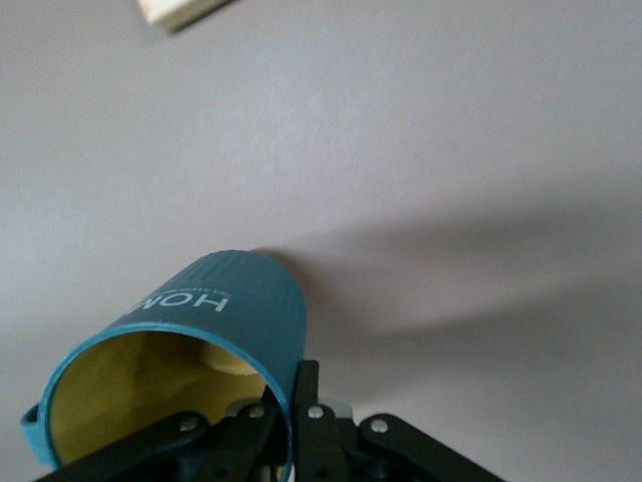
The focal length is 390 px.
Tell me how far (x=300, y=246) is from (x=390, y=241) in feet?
0.167

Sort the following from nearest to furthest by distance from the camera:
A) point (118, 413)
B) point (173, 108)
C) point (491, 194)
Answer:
point (118, 413), point (491, 194), point (173, 108)

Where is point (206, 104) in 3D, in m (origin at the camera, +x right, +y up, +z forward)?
(-0.067, 0.078, 0.219)

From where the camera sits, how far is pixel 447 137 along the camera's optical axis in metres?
0.198

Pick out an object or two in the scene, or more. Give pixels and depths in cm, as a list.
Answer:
- cup [226, 306]: 13.1 cm

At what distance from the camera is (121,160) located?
0.235 m

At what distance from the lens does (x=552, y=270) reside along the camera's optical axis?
19.7 cm

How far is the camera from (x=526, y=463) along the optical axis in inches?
8.51

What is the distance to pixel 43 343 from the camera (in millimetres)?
268

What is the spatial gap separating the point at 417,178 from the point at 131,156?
169 millimetres

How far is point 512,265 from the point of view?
201 mm

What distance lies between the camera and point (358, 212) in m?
0.213

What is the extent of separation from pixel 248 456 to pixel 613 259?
0.195 metres

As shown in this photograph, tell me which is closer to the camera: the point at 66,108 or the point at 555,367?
the point at 555,367

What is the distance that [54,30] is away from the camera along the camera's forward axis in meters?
0.230

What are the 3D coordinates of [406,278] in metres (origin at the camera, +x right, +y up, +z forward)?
(0.046, -0.020, 0.213)

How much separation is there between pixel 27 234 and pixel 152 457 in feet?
0.753

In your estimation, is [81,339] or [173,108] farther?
[81,339]
